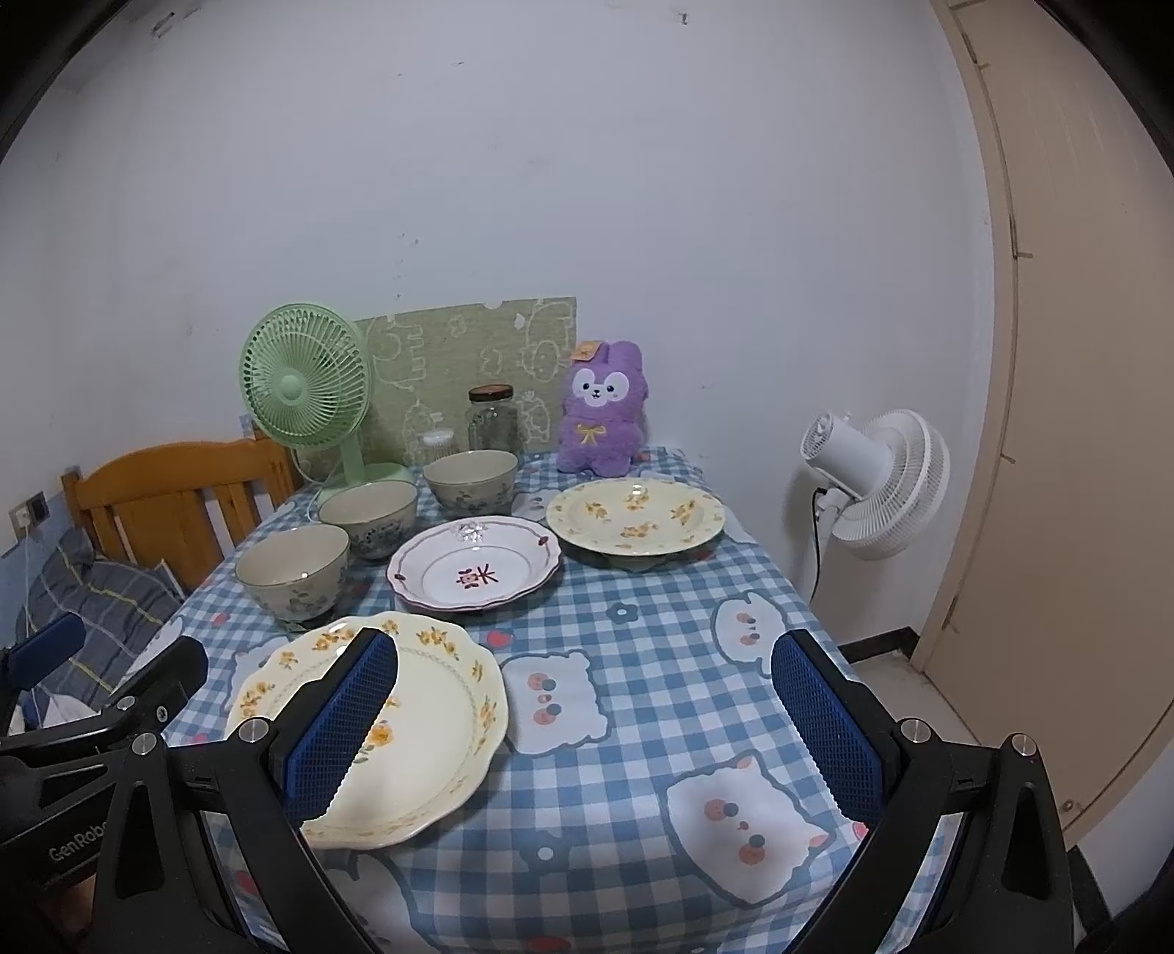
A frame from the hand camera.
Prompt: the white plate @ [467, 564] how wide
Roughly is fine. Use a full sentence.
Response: Side to side, the width of the white plate @ [467, 564] is about 17 cm.

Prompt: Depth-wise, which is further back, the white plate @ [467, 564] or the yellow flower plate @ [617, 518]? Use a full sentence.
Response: Of the pair the white plate @ [467, 564] and the yellow flower plate @ [617, 518], the one farther out is the yellow flower plate.

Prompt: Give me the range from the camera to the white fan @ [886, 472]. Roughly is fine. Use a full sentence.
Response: By my estimate, the white fan @ [886, 472] is 65 cm from the camera.

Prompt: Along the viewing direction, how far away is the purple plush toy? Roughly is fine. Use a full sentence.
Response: The depth of the purple plush toy is 68 cm.

